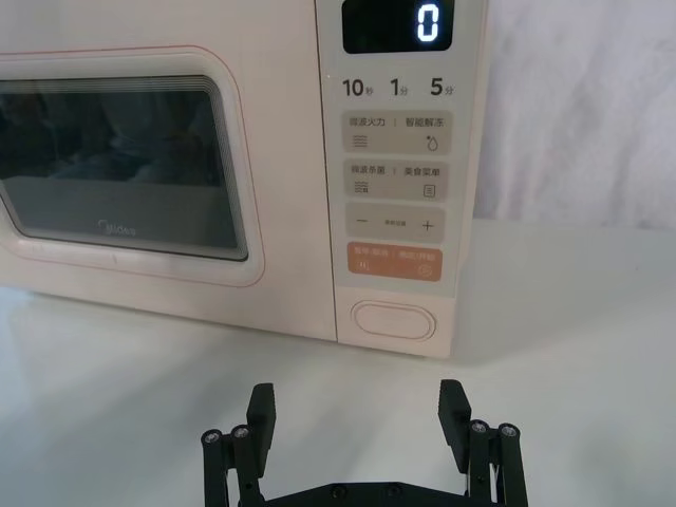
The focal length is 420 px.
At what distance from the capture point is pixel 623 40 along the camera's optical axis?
1.481 ft

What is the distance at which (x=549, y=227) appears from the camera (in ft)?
1.557

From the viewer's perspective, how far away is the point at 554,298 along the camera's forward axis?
0.360m

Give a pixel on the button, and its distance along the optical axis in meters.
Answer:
(393, 320), 0.279 meters

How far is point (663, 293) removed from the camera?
0.358 meters

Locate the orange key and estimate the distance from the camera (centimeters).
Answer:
[395,260], 25.6 centimeters

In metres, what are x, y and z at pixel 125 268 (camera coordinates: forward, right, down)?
(0.336, -0.172, 0.010)

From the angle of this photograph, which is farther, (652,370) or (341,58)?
(652,370)

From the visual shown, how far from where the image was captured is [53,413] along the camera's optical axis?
0.912ft

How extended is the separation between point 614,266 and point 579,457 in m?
0.235

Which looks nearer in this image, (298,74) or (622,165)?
(298,74)

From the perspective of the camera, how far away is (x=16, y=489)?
234mm

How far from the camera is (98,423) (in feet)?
0.886

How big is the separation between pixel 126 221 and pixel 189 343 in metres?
0.107

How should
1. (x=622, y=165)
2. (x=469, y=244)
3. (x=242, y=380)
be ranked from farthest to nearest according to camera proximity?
(x=622, y=165) → (x=469, y=244) → (x=242, y=380)

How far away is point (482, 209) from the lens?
22.83 inches

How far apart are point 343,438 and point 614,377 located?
7.46 inches

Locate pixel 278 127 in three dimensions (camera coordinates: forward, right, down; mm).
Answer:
(238, -34, -74)

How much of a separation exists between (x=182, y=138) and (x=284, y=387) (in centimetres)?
17.9
